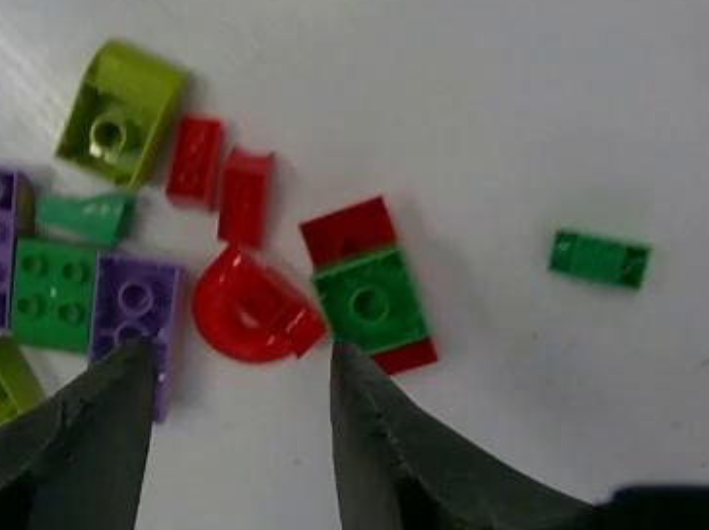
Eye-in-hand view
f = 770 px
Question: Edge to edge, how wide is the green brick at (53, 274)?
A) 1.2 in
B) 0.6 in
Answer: A)

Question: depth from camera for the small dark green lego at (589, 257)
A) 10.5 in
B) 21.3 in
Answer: A)

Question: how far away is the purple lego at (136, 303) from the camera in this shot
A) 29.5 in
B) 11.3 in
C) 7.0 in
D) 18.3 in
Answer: B)

